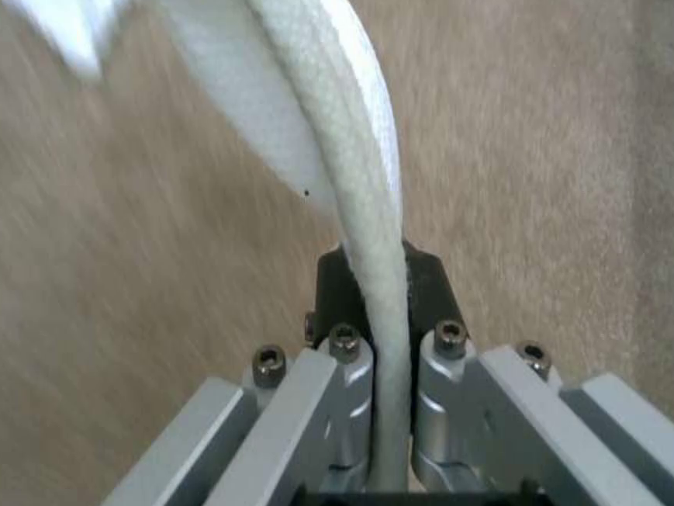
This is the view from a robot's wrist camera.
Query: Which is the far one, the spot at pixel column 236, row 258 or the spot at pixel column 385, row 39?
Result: spot at pixel column 385, row 39
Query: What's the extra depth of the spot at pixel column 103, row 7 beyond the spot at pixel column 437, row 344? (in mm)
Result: 163
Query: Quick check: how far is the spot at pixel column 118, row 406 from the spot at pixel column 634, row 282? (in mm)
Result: 421
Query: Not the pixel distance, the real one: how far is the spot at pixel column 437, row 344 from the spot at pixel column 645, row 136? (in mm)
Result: 487
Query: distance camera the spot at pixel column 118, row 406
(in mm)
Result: 192
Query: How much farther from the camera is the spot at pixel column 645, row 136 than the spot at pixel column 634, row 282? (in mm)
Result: 81
